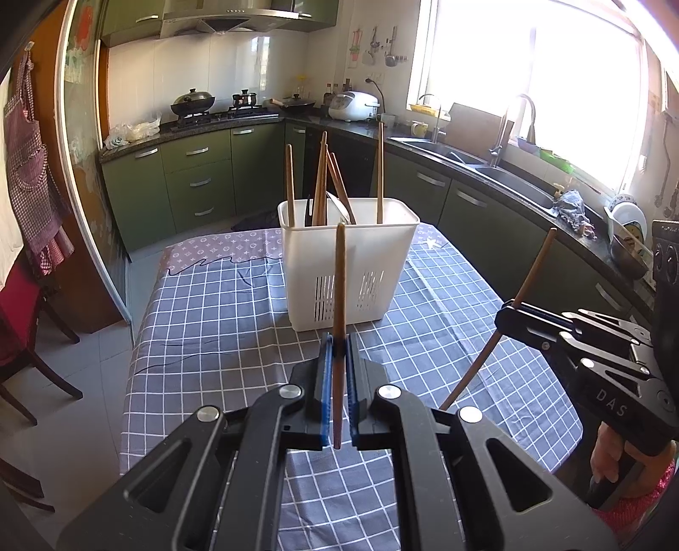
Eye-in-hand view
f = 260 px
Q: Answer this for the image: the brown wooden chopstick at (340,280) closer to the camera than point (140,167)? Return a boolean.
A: true
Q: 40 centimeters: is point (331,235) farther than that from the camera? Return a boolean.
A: false
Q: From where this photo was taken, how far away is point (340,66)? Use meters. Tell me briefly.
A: In camera coordinates, point (340,66) has a depth of 1.531 meters.
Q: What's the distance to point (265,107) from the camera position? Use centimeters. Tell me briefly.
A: From where the picture was taken, point (265,107) is about 166.1 centimeters away.
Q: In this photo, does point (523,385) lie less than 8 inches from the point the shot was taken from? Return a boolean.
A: false
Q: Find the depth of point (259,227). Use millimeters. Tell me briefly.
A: Point (259,227) lies at roughly 1826 millimeters from the camera.
